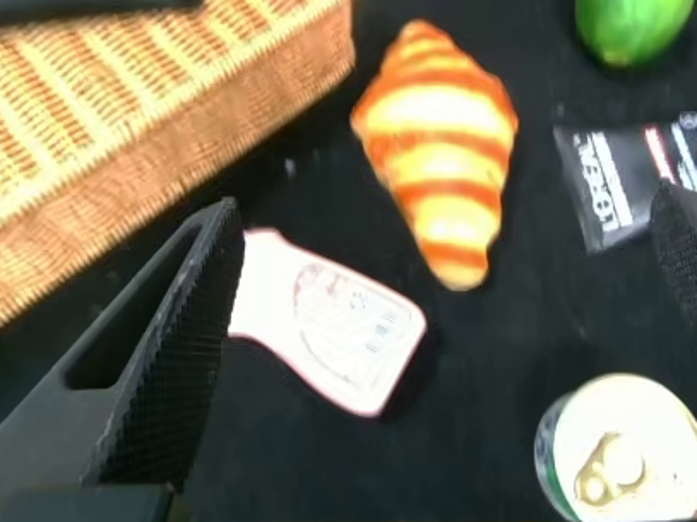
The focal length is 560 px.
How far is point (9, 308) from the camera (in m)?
0.25
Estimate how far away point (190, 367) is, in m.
0.09
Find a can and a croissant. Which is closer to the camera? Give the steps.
Can: at (624, 466), depth ~ 22.5 cm
Croissant: at (434, 115), depth ~ 26.6 cm
Comparison: 22.5 < 26.6
Answer: can
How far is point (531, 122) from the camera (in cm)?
32.4
